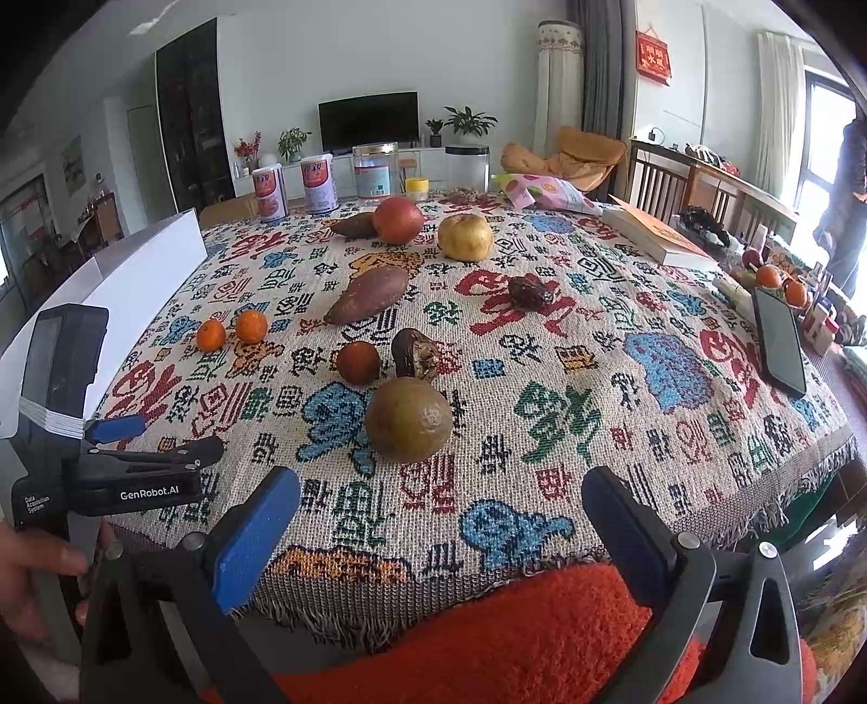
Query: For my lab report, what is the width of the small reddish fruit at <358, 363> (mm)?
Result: Roughly 33 mm
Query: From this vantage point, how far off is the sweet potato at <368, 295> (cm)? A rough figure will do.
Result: Roughly 29 cm
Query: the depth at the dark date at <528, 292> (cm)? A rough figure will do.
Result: Roughly 29 cm
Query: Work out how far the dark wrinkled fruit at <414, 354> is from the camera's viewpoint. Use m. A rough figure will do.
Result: Roughly 0.22 m
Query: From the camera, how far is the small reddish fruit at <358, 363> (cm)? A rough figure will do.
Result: Roughly 23 cm
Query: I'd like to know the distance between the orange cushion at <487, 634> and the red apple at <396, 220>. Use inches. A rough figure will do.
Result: Roughly 17 in
